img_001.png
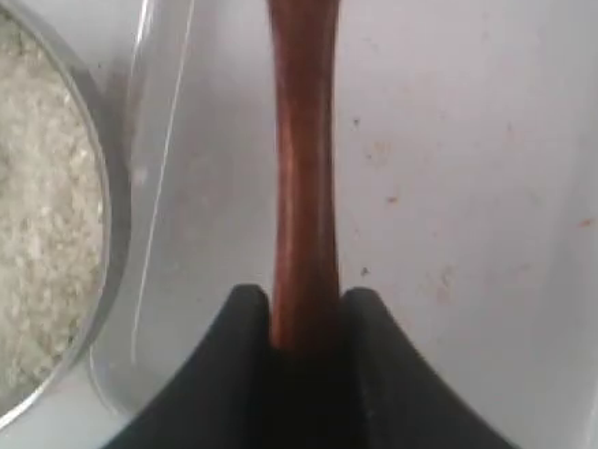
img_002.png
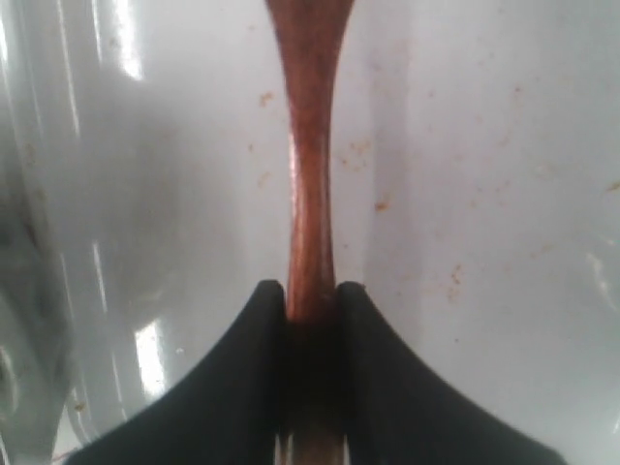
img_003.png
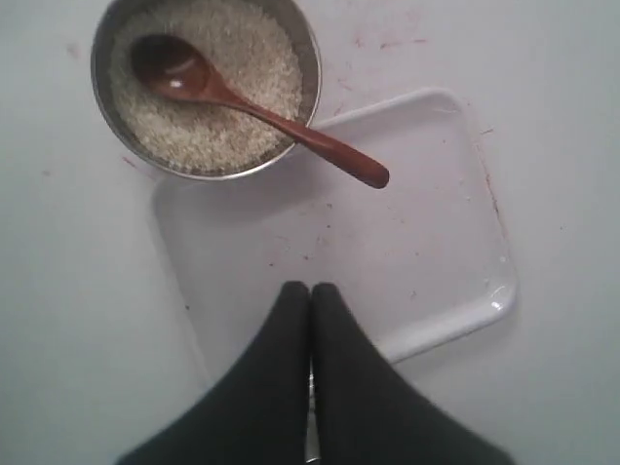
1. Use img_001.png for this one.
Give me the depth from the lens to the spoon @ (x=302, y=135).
The depth is 98 millimetres.
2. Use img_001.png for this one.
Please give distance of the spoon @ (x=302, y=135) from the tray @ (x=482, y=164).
Somewhere around 158 millimetres.
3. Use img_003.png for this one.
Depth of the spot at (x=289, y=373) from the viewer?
That's 80 millimetres.
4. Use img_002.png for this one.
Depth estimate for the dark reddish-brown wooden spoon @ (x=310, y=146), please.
Around 98 millimetres.
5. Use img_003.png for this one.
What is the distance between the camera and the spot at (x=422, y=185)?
Roughly 392 millimetres.
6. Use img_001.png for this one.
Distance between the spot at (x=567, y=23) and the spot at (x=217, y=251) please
Close to 151 millimetres.
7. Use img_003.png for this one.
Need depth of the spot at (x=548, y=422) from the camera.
That's 426 millimetres.
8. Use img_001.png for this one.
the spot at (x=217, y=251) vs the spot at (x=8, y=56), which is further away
The spot at (x=217, y=251) is farther.
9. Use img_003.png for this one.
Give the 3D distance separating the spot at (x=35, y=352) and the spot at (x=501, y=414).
Somewhere around 367 millimetres.
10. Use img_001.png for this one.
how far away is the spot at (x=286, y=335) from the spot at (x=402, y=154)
Looks like 155 millimetres.
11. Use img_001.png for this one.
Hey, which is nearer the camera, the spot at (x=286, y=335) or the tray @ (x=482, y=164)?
It's the spot at (x=286, y=335).
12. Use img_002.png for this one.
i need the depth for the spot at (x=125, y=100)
About 137 millimetres.
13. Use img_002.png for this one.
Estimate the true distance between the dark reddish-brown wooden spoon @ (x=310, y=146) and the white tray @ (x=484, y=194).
Estimated: 70 millimetres.
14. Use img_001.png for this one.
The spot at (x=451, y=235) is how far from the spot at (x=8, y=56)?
~161 millimetres
